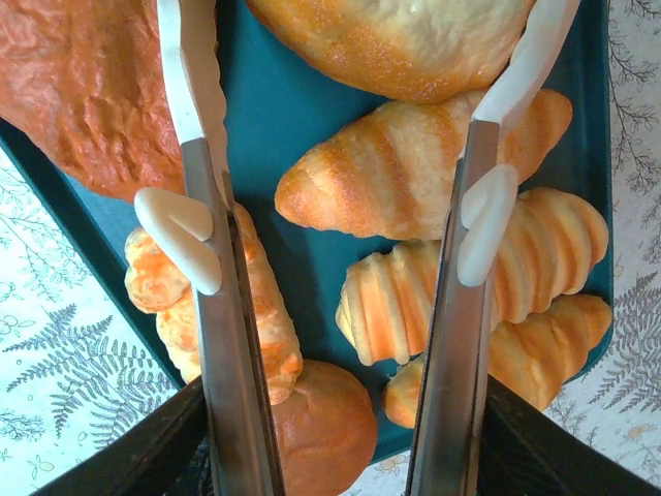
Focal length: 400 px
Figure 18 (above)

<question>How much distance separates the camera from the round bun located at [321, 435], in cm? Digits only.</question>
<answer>21.5</answer>
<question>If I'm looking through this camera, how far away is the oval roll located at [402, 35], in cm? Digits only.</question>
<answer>12.7</answer>
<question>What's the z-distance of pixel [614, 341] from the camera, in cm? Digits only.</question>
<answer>29.7</answer>
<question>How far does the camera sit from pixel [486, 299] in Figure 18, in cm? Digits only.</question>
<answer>7.9</answer>
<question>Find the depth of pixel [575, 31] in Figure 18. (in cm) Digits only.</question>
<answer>19.5</answer>
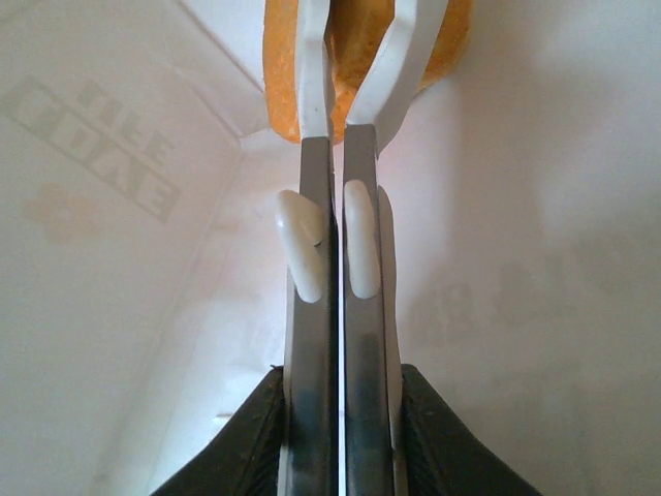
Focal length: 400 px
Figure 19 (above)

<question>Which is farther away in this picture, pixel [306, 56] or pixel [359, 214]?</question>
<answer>pixel [306, 56]</answer>
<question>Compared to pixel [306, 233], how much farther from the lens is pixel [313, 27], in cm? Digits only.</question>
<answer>3.5</answer>
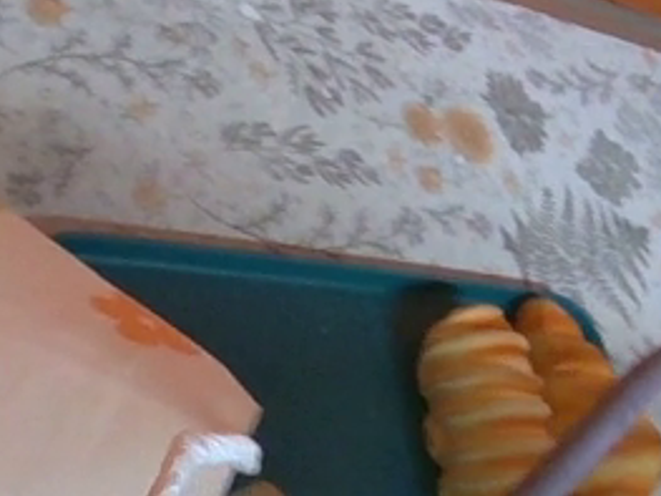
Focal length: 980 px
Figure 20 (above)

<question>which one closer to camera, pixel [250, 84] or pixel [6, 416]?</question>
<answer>pixel [6, 416]</answer>
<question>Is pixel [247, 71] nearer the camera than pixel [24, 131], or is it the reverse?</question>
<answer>pixel [24, 131]</answer>
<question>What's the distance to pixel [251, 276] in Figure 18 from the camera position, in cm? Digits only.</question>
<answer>17.7</answer>
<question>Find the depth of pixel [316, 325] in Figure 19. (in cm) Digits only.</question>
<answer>8.8</answer>
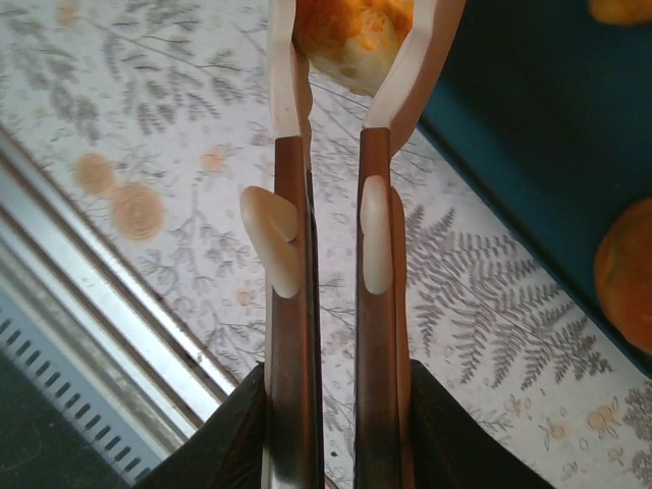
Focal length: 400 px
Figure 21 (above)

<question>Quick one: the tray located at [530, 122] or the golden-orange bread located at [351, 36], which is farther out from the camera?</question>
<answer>tray</answer>
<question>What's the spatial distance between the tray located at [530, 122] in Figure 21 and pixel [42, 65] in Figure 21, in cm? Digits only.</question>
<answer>31.7</answer>
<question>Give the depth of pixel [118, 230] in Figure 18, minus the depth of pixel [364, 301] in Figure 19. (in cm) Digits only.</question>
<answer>10.5</answer>
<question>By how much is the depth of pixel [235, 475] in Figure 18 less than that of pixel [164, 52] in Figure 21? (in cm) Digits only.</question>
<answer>18.1</answer>
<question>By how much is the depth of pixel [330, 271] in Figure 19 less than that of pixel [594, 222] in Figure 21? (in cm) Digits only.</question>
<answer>12.9</answer>
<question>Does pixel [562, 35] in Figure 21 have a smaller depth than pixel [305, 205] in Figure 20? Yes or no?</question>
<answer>Yes</answer>
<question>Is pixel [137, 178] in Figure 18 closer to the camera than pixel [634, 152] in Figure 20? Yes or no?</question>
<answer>Yes</answer>
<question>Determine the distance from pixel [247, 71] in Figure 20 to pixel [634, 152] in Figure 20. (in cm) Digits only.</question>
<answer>34.2</answer>
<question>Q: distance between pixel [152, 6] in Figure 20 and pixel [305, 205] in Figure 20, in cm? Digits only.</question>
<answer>13.3</answer>
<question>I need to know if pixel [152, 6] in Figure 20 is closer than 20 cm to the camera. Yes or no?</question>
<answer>No</answer>
